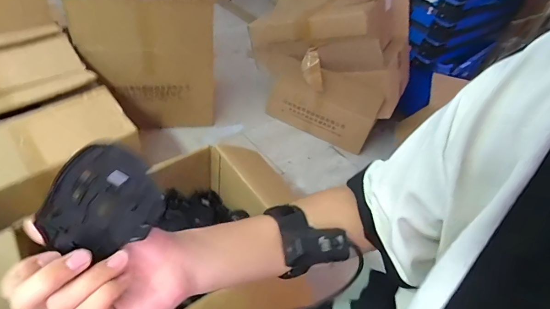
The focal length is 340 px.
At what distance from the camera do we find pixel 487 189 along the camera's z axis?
0.247 m

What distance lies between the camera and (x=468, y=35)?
1.660 meters

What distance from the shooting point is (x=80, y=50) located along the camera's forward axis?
3.934 feet

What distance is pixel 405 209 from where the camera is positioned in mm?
301

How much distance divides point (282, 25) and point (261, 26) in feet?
0.294

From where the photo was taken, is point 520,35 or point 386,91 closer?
point 386,91

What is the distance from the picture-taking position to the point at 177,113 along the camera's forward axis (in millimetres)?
1453

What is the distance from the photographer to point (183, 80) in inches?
53.65

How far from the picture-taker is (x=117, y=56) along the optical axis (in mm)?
1221

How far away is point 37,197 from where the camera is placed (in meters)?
0.783

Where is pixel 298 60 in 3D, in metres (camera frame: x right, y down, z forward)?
(0.094, -0.395, 1.430)

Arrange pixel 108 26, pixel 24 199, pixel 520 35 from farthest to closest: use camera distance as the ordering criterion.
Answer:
pixel 520 35 > pixel 108 26 > pixel 24 199

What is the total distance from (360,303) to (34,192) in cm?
78.0

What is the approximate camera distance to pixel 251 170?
0.930 meters

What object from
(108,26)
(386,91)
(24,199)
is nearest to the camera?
(24,199)

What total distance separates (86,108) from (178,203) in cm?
37.5

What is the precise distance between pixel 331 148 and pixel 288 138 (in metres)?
0.229

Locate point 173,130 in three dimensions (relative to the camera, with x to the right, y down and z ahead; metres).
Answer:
(-0.458, -0.107, 1.477)

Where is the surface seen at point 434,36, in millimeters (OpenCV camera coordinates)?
(707, -525, 1567)

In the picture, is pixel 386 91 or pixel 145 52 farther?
pixel 386 91

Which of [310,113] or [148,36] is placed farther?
[310,113]

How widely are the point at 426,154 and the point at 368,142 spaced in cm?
135.7

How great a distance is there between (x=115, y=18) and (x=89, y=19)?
3.45 inches
